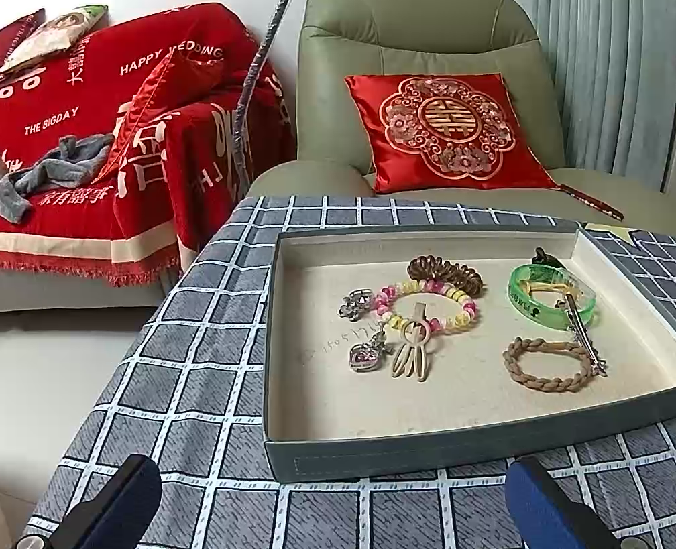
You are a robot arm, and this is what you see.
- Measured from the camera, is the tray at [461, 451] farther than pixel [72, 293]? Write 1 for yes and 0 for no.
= 0
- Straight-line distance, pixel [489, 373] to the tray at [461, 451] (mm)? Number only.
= 76
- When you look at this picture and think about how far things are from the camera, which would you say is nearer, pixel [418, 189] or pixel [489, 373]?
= pixel [489, 373]
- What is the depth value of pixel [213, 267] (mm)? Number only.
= 358
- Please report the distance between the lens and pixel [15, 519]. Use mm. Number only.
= 591
